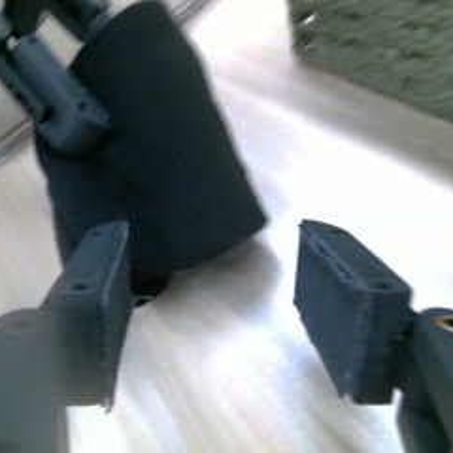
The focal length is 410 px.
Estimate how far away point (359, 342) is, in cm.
6.9
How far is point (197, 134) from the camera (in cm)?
13.6
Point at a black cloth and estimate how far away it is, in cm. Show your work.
Pixel: (163, 180)
Opposite edges: (83, 46), (176, 269)
Apparent span = √((176 − 83)² + (269 − 46)²) = 242 px
Physical span ≈ 8.0 cm
Depth = focal length × physical span / apparent span = 410 × 8.0 / 242 = 13.6 cm
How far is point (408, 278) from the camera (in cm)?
13.1
